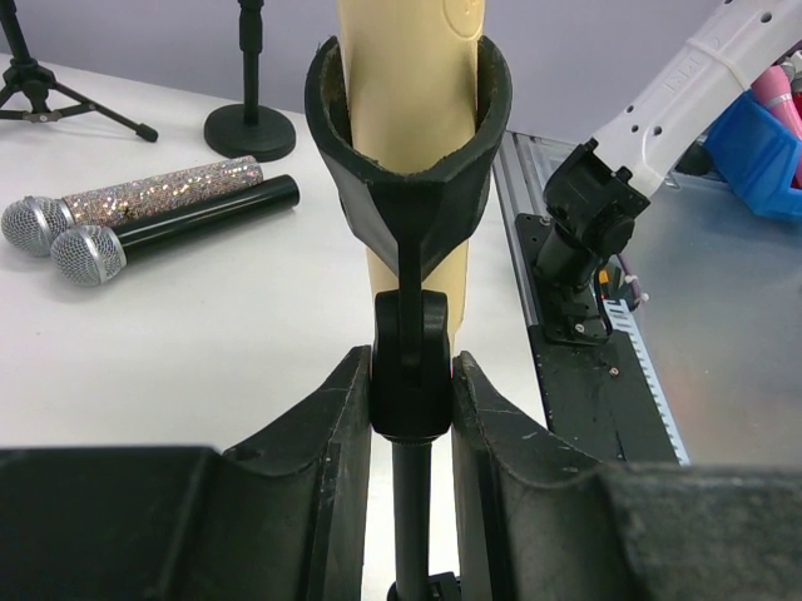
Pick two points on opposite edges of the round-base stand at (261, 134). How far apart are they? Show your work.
Actual span ≈ 10.6 cm
Edges: (204, 128), (295, 138)
Span in pixels = √((295 − 204)² + (138 − 128)²) = 92 px
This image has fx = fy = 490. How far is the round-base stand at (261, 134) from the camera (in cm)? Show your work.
Depth = focal length × actual span ÷ span in pixels = 490 × 10.6 ÷ 92 = 56.5 cm
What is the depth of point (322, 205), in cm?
55.2
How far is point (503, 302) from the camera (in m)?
0.518
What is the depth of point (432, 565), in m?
0.335
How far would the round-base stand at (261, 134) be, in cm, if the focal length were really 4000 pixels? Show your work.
Depth = focal length × actual span ÷ span in pixels = 4000 × 10.6 ÷ 92 = 460.9 cm
